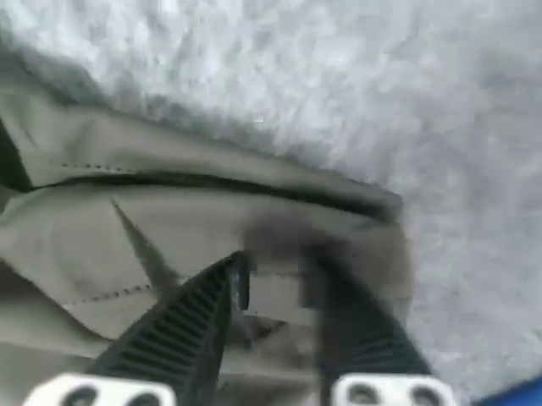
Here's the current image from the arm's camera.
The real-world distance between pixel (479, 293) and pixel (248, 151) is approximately 10.9 cm.
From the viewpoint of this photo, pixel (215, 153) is 12.6 cm away.
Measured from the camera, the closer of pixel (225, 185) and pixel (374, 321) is pixel (374, 321).
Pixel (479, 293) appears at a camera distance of 15.5 cm.
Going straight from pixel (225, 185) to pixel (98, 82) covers 5.2 cm.
